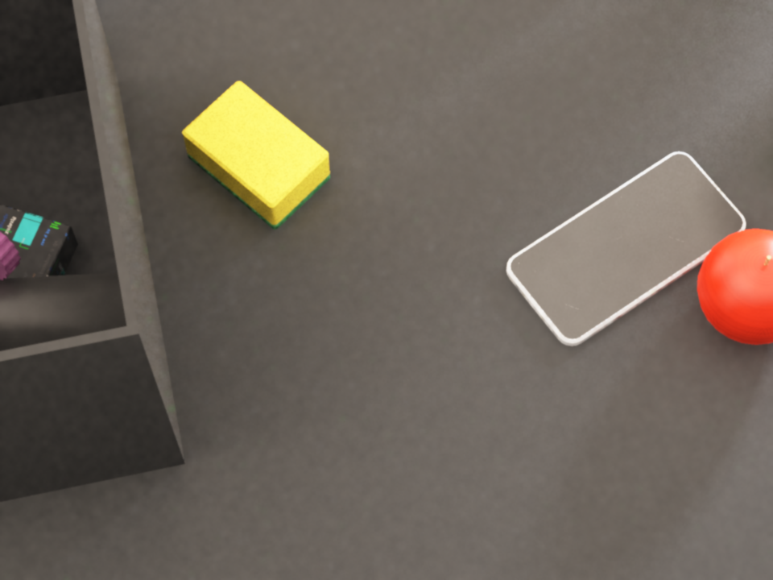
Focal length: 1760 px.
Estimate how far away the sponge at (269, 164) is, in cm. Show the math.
Real span ≈ 9.4 cm
Opposite edges: (205, 110), (308, 197)
Apparent span = sqrt((308 - 205)^2 + (197 - 110)^2) = 135 px
Depth = focal length * real span / apparent span = 1760 * 9.4 / 135 = 122.5 cm
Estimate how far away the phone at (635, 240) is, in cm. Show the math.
Real span ≈ 15.9 cm
Opposite edges: (534, 308), (716, 186)
Apparent span = sqrt((716 - 534)^2 + (308 - 186)^2) = 219 px
Depth = focal length * real span / apparent span = 1760 * 15.9 / 219 = 127.8 cm
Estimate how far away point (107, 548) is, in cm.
113.0
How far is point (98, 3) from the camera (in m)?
1.301
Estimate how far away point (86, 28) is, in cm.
103.3
